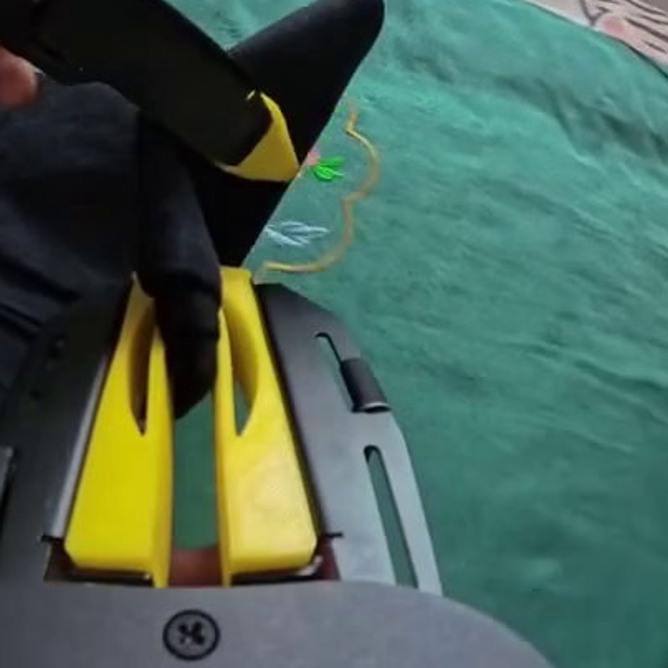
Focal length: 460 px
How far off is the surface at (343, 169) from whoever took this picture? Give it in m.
Close to 0.345 meters.
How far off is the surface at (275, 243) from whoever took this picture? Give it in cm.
Depth: 31.5 centimeters.
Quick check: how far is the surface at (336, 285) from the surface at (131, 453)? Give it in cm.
Just about 24.8 centimeters.
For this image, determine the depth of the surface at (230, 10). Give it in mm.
Close to 404 millimeters.
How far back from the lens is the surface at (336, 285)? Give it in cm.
It's about 30.9 centimeters away.
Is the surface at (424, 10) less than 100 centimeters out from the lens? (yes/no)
yes
